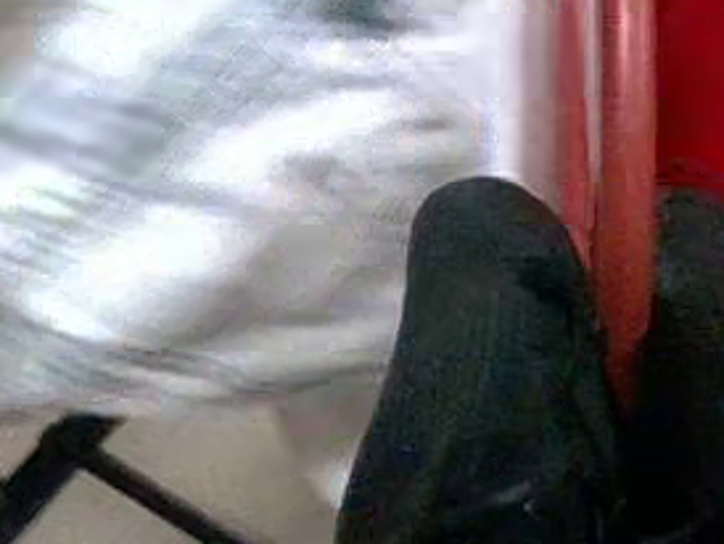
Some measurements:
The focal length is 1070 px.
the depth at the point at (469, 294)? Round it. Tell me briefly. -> Depth: 0.07 m.
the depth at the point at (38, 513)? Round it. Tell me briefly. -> Depth: 0.79 m.
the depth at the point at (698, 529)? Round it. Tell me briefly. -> Depth: 0.06 m.
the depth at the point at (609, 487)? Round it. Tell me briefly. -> Depth: 0.06 m.
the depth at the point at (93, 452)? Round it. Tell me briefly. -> Depth: 0.81 m.
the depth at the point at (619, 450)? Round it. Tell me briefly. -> Depth: 0.07 m.
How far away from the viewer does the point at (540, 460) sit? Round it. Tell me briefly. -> 0.06 m from the camera.
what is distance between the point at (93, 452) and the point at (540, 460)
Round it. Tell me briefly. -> Around 0.78 m, point to point.
